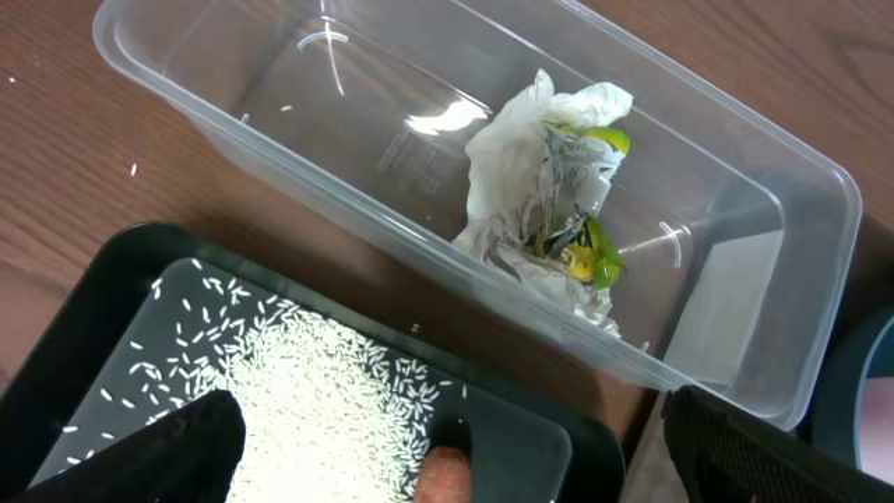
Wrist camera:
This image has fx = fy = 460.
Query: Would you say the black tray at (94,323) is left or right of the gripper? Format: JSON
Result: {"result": "left"}
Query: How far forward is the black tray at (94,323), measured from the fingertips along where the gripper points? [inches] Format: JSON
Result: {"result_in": 4.2}
